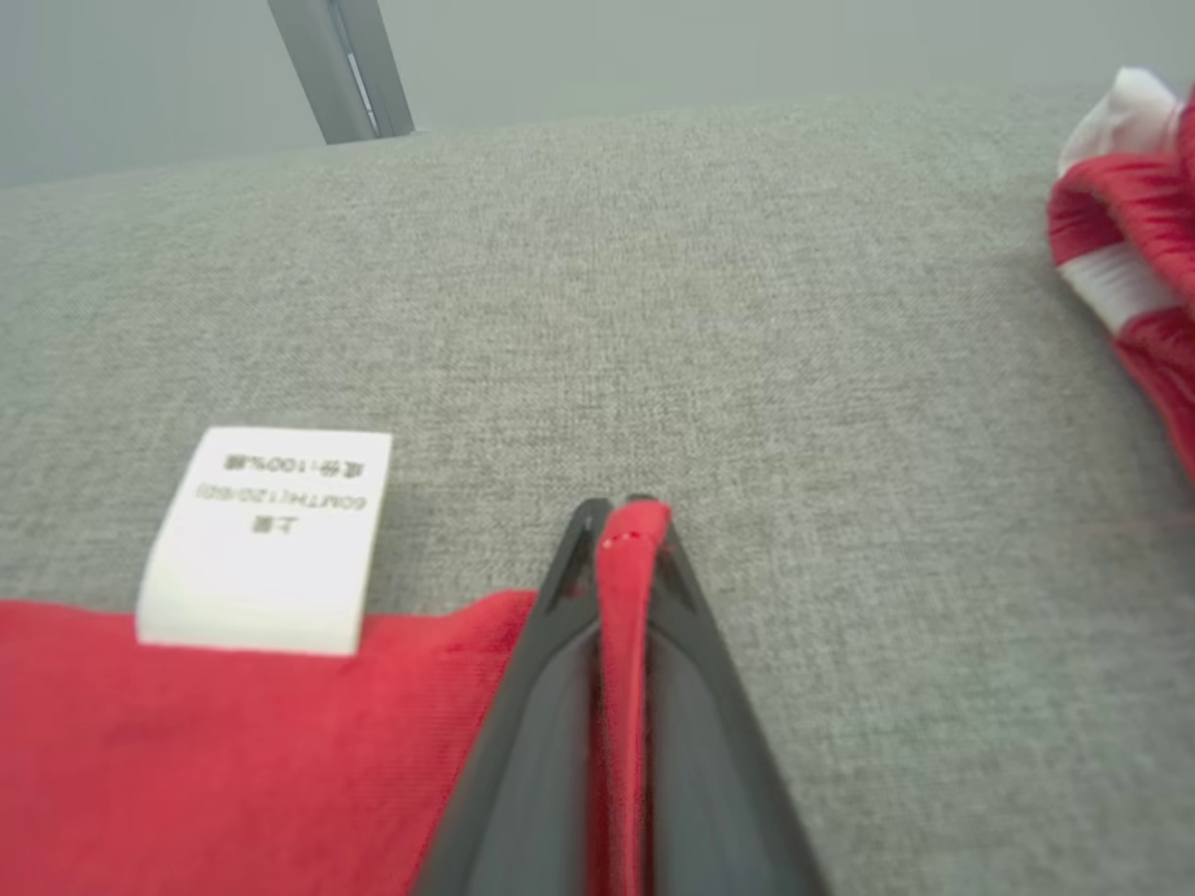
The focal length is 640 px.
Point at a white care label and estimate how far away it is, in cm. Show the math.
Position in the image: (259, 562)
Opposite edges: (254, 648), (271, 428)
Apparent size = √((271 - 254)² + (648 - 428)²) = 221 px
Actual size ≈ 3.1 cm
Distance = focal length × actual size / apparent size = 640 × 3.1 / 221 = 9.0 cm
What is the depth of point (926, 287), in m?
0.129
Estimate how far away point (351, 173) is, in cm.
18.7
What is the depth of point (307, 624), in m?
0.084
